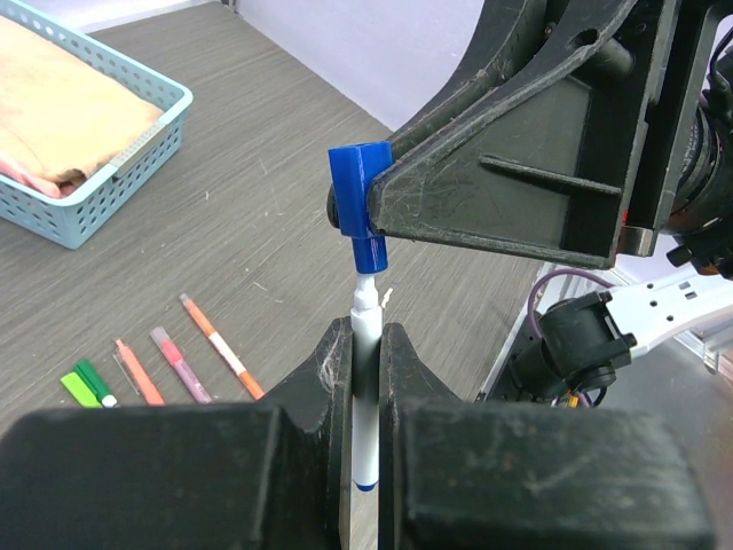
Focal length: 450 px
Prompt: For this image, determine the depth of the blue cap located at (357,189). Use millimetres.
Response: I'd say 110 mm.

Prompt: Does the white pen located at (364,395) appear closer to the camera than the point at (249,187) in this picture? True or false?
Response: true

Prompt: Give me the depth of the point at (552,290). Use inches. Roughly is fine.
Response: It's about 26 in away.

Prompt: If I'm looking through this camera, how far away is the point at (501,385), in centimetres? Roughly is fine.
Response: Looks like 52 cm.

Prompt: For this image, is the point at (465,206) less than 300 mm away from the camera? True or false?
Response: true

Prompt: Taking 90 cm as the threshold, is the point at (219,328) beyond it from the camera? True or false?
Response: false

